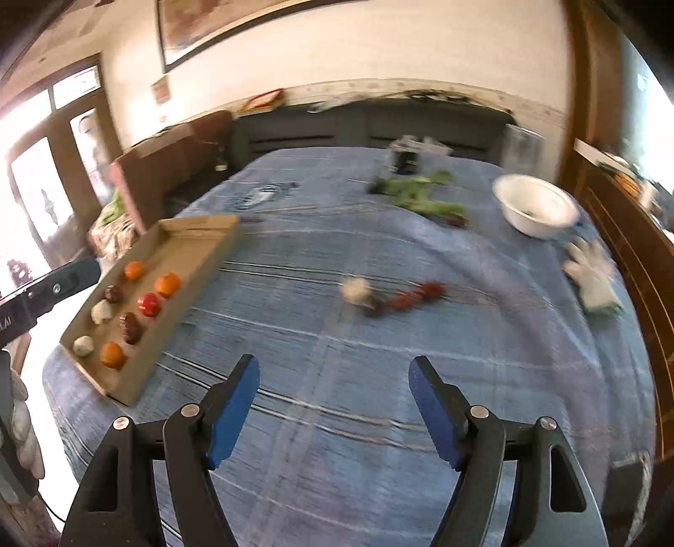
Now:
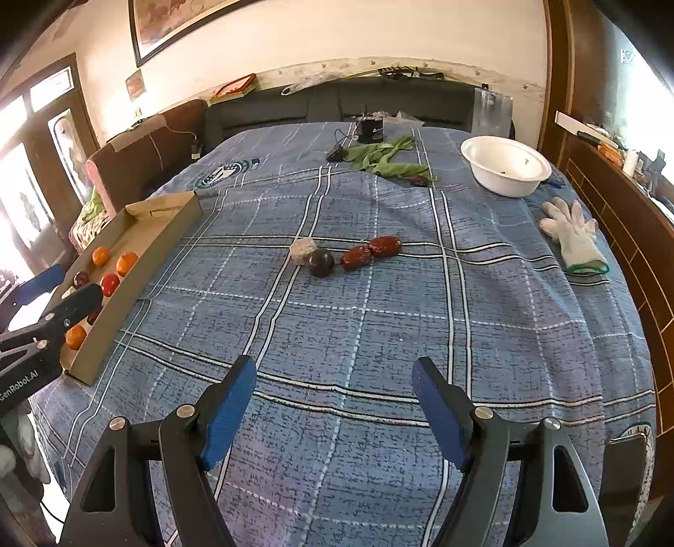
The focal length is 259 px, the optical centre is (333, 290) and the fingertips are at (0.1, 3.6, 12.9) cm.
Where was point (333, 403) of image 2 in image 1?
[389, 435]
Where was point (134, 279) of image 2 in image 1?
[178, 302]
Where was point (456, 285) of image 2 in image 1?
[491, 329]
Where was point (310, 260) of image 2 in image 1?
[365, 302]
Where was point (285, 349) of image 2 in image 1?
[343, 385]
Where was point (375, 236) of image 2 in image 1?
[421, 278]
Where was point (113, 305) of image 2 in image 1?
[158, 329]
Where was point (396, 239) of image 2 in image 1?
[439, 283]
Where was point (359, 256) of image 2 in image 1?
[407, 299]
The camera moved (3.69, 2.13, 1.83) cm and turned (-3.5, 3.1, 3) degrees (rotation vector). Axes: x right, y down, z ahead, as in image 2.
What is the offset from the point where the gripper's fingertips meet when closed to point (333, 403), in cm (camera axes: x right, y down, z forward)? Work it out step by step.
Same point in image 1: (389, 435)
Lens distortion: too large to triangulate
Estimated depth: about 15.6 cm
Right of the camera: about 0.0 cm
Down from the camera: about 7.3 cm
Offset = (right, down, depth) - fingertips = (0.0, 7.3, 15.6) - (0.1, 3.6, 12.9) = (-0.1, 3.7, 2.7) cm
Would the fingertips close on that exact spot? no
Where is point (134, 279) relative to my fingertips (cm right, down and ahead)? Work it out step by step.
Same point in image 1: (178, 302)
Lens distortion: too large to triangulate
Estimated depth: about 22.8 cm
Right of the camera: about -22.4 cm
Down from the camera: about -1.2 cm
Offset = (right, down, depth) - fingertips = (-22.4, -1.2, 22.8) - (0.1, 3.6, 12.9) = (-22.5, -4.8, 9.9) cm
Would the fingertips close on that exact spot? no
